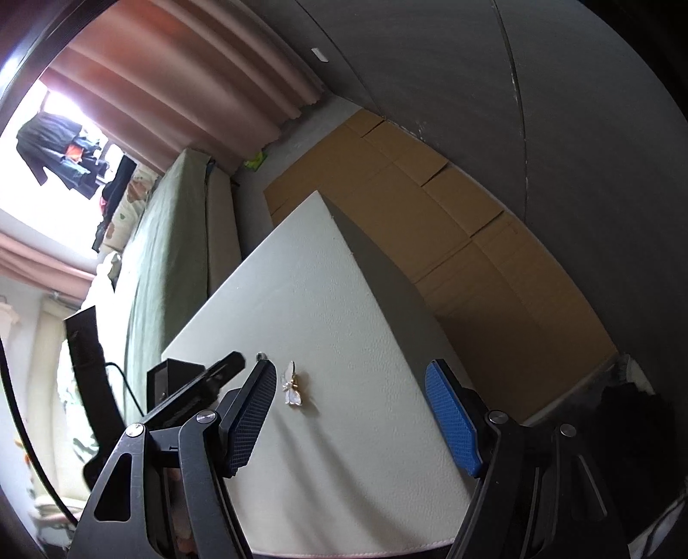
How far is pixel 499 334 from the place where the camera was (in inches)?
20.05

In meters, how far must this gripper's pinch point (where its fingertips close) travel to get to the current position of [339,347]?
0.081

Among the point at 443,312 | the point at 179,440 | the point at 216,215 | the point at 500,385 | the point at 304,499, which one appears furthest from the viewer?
the point at 216,215

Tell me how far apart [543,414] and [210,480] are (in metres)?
0.602

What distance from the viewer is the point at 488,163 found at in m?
0.503

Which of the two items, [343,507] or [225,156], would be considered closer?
[343,507]

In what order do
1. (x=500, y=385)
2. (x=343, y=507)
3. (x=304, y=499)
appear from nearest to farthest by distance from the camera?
(x=343, y=507), (x=304, y=499), (x=500, y=385)

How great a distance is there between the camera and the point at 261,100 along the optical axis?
1106 millimetres

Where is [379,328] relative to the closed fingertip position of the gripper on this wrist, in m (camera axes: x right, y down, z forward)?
(0.022, -0.013, 0.065)

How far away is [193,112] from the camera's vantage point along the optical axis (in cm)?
97.7

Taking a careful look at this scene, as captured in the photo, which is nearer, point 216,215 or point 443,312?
point 443,312

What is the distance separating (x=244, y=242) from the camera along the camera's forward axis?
3.890 ft

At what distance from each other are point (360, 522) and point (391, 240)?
0.688 m

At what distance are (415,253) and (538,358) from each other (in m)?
0.410

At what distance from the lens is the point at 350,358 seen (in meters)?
0.201

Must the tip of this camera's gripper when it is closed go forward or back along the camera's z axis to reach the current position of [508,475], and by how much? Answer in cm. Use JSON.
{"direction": "back", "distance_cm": 8.2}

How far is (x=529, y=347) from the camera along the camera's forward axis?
46.4 cm

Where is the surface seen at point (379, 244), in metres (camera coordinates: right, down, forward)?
(0.092, -0.152, 0.756)

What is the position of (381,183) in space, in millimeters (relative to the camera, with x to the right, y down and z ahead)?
(112, -378, 828)

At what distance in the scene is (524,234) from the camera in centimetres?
53.0

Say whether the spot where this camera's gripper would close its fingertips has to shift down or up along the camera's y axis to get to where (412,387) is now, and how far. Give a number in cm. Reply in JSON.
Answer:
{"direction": "down", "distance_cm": 2.4}

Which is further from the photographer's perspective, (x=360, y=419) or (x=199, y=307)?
(x=199, y=307)

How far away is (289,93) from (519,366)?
5.269ft

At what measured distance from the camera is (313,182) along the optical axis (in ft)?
3.391

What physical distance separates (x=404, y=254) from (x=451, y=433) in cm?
65.0

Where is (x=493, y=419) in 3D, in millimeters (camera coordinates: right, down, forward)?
(48, 40, 71)

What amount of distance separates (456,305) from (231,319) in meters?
0.484
